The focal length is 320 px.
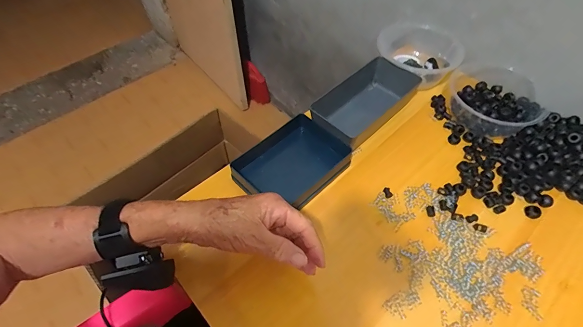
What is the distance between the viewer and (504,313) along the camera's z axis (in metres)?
0.363

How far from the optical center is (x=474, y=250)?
0.405 m

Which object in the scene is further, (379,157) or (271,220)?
(379,157)

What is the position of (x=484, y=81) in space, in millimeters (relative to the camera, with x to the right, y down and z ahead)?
(341, -144, 569)

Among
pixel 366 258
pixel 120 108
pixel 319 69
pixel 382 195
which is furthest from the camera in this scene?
pixel 120 108

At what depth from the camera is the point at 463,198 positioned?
1.466ft

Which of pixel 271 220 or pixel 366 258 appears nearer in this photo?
pixel 271 220

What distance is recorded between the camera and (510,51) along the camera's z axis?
53.1 cm

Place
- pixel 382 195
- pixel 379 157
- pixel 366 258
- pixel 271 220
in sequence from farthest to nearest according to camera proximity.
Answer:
pixel 379 157
pixel 382 195
pixel 366 258
pixel 271 220

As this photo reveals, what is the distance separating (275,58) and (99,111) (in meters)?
0.634

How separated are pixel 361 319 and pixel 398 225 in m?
0.129

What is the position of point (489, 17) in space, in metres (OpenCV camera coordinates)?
(0.325, -0.240, 0.529)

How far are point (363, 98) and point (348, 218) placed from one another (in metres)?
0.241

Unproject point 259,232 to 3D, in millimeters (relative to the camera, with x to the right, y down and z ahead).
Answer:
(-30, 66, 305)

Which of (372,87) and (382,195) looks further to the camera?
(372,87)

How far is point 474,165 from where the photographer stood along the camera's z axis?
0.481 m

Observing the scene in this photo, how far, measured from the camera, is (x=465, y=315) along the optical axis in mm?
362

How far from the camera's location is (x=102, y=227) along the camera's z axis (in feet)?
1.013

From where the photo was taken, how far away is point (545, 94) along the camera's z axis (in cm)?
53.2

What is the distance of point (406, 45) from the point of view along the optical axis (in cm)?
66.3

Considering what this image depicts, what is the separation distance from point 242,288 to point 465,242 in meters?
0.285

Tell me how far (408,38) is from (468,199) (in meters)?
0.372

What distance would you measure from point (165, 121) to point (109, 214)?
0.948 m
